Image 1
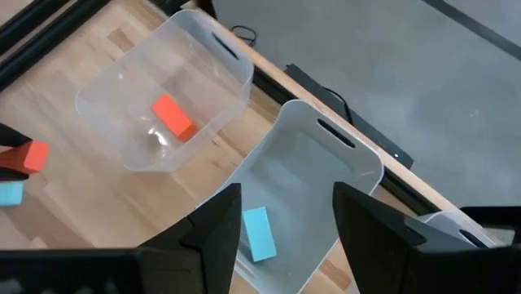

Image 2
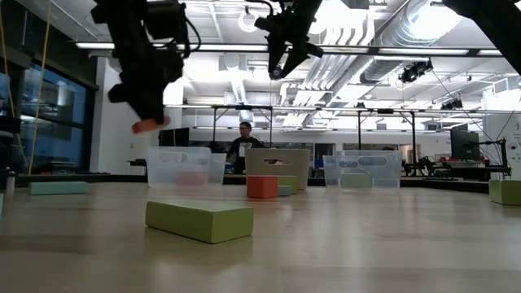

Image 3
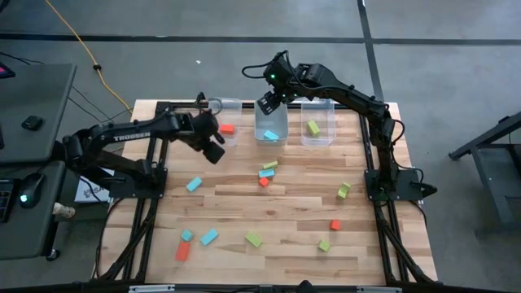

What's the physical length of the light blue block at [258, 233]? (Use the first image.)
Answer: around 0.062 m
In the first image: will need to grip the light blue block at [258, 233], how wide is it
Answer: around 0.030 m
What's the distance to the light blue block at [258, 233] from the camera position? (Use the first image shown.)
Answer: around 0.326 m
